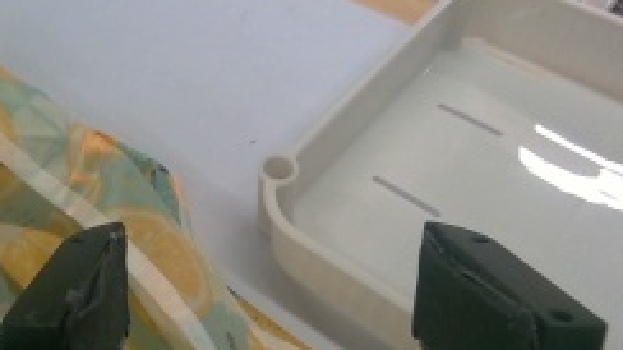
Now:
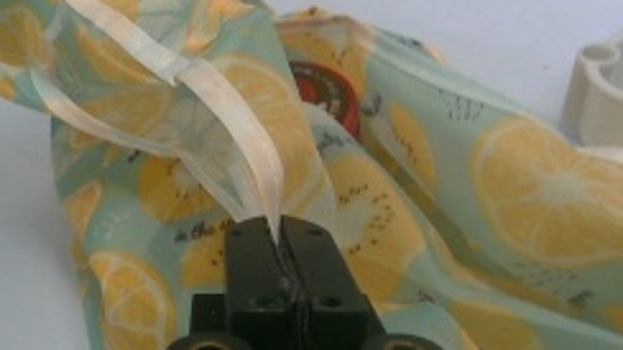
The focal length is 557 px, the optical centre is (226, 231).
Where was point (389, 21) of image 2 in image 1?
[101, 63]
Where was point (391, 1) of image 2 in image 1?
[108, 32]
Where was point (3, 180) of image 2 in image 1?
out of view
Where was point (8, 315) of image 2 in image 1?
out of view
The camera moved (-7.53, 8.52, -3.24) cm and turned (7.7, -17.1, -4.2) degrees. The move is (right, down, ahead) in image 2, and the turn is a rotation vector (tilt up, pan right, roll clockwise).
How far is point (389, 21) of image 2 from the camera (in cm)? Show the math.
Same point in image 1: (101, 63)
Lens distortion: small
Without the rotation = (101, 63) rotated by (-7.7, 17.1, 4.2) degrees = (280, 142)
Shift in y = 142 - 21 = 121 px
Pixels from centre = 142 - 231 = -89 px
Depth = (focal length · move down - pixels from centre · move ahead) / shift = (557 · 8.52 - (-89) · (-3.24)) / 121 = (4745.64 - 288.36) / 121 = 4457.28 / 121 = 36.8 cm
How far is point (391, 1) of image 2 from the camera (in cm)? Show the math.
Same point in image 1: (108, 32)
Lens distortion: small
Without the rotation = (108, 32) rotated by (-7.7, 17.1, 4.2) degrees = (289, 114)
Shift in y = 114 - 1 = 113 px
Pixels from centre = 114 - 231 = -117 px
Depth = (focal length · move down - pixels from centre · move ahead) / shift = (557 · 8.52 - (-117) · (-3.24)) / 113 = (4745.64 - 379.08) / 113 = 4366.56 / 113 = 38.6 cm
